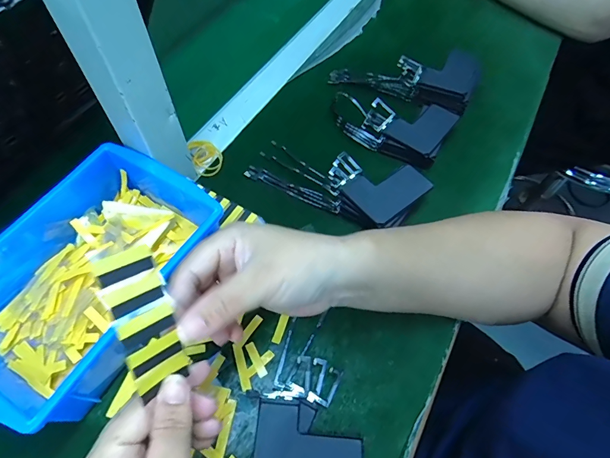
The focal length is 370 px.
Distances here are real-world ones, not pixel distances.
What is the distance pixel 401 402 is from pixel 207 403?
15.5 cm

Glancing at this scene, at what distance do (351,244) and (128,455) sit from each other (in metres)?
0.166

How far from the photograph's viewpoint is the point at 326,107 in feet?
1.541

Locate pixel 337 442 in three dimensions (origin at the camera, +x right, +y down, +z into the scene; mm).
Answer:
(23, 152, 263)

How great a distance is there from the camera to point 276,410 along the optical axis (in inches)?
10.72

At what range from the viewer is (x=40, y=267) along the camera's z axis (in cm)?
32.6

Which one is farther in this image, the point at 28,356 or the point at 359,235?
the point at 28,356

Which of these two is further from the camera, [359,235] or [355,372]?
[355,372]

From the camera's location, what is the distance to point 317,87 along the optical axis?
49.9cm

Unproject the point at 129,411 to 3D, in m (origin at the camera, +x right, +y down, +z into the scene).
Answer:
(-0.091, 0.095, 0.191)

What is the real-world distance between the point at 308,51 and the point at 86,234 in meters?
0.376

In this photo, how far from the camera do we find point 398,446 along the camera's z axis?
273 millimetres

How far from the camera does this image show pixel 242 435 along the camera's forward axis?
0.912ft

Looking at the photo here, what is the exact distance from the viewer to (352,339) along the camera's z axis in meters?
0.314

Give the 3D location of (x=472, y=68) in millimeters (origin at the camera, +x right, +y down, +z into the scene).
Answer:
(214, -205, 469)

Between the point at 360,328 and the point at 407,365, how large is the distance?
1.86 inches

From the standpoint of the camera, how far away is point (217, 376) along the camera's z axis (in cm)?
29.7

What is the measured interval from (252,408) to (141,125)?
241mm

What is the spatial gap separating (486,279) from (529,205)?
3.971ft

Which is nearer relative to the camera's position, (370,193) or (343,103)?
(370,193)

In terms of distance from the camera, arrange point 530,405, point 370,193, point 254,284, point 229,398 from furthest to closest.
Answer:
point 370,193 > point 229,398 > point 530,405 > point 254,284

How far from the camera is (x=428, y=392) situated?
0.293 meters

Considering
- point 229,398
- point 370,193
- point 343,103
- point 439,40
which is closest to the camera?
point 229,398
